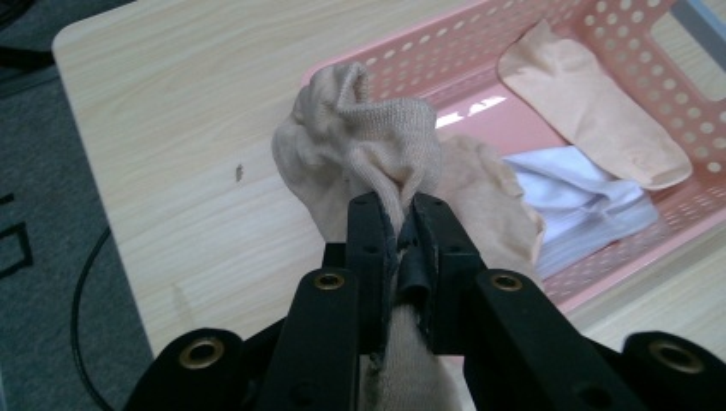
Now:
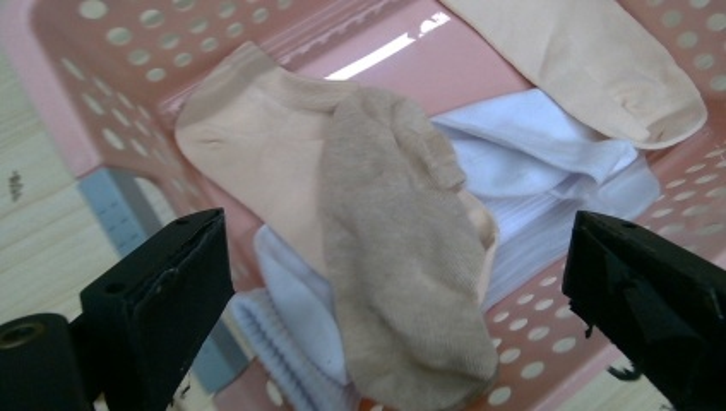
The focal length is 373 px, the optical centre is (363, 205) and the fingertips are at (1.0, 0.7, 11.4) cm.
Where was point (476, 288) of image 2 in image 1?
[531, 250]
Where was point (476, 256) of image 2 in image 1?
[532, 231]
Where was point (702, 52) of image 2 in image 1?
[687, 131]
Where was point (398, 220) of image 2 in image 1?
[484, 208]
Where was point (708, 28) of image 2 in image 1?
[688, 116]
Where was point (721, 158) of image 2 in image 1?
[703, 200]
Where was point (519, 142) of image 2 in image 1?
[559, 174]
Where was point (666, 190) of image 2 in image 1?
[663, 217]
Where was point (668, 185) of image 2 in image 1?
[665, 214]
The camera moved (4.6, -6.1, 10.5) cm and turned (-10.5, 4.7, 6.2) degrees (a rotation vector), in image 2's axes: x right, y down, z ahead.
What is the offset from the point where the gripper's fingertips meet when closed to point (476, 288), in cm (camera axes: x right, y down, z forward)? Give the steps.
In image 1: (531, 250)
Lens distortion: small
Corrected for the turn = (531, 250) rotated by (10.5, -4.7, -6.2) degrees = (495, 165)
Disparity in y = 165 - 288 = -123 px
Pixels from centre = 165 - 205 = -40 px
Depth = (focal length * move down - pixels from centre * move ahead) / disparity = (373 * (-6.1) - (-40) * 10.5) / (-123) = (-2275.3 - (-420)) / (-123) = -1855.3 / (-123) = 15.1 cm
Right of the camera = (x - centre x) * depth / focal length = (476 - 363) * 15.1 / 373 = 4.6 cm
Down from the camera = (y - centre y) * depth / focal length = (288 - 205) * 15.1 / 373 = 3.4 cm
From the fingertips = (right, down, depth) - fingertips = (4.6, 3.4, 15.1) - (1.0, 0.7, 11.4) = (3.6, 2.7, 3.7) cm
Is that point where the fingertips would close? no
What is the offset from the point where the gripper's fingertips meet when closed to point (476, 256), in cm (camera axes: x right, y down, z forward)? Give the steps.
In image 1: (532, 231)
Lens distortion: small
Corrected for the turn = (532, 231) rotated by (10.5, -4.7, -6.2) degrees = (496, 146)
Disparity in y = 146 - 256 = -110 px
Pixels from centre = 146 - 205 = -59 px
Depth = (focal length * move down - pixels from centre * move ahead) / disparity = (373 * (-6.1) - (-59) * 10.5) / (-110) = (-2275.3 - (-619.5)) / (-110) = -1655.8 / (-110) = 15.1 cm
Right of the camera = (x - centre x) * depth / focal length = (476 - 363) * 15.1 / 373 = 4.6 cm
Down from the camera = (y - centre y) * depth / focal length = (256 - 205) * 15.1 / 373 = 2.1 cm
From the fingertips = (right, down, depth) - fingertips = (4.6, 2.1, 15.1) - (1.0, 0.7, 11.4) = (3.6, 1.4, 3.7) cm
Is that point where the fingertips would close? no
